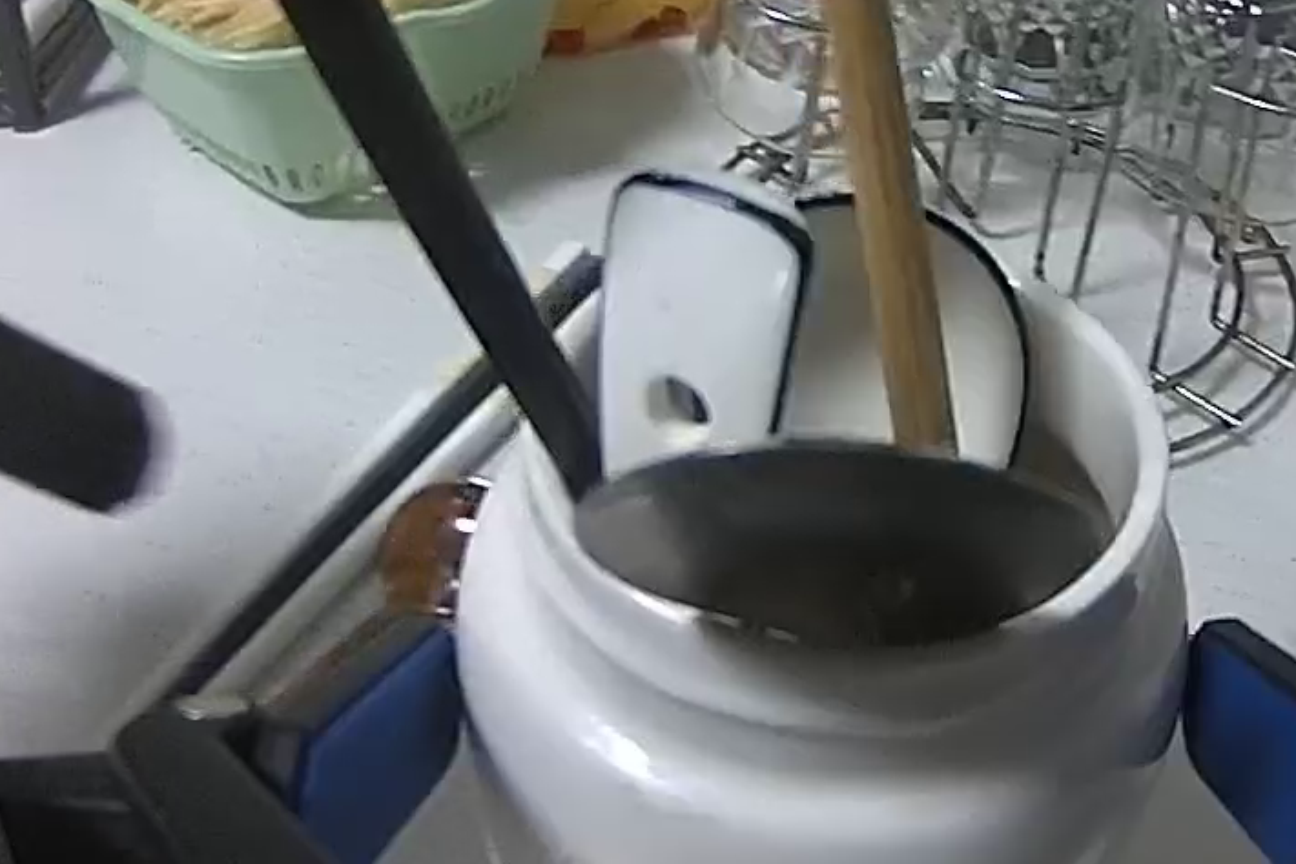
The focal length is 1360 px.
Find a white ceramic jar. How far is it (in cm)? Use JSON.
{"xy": [870, 824], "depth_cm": 10.3}
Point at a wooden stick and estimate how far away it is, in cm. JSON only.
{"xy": [890, 288], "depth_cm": 12.4}
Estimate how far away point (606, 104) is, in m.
0.435
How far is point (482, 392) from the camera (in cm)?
31.9
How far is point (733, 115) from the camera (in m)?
0.431
